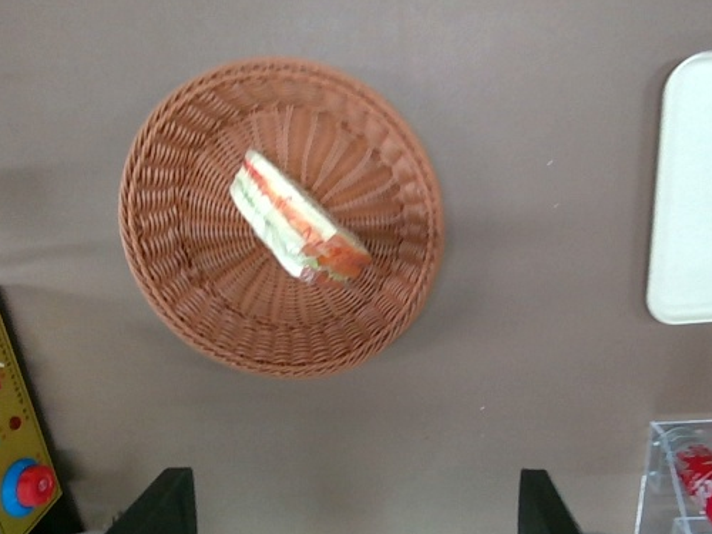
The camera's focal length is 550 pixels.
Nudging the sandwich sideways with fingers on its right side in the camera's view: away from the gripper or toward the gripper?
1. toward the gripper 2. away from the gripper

2. away from the gripper

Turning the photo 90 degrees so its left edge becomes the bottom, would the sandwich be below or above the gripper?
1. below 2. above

1. below

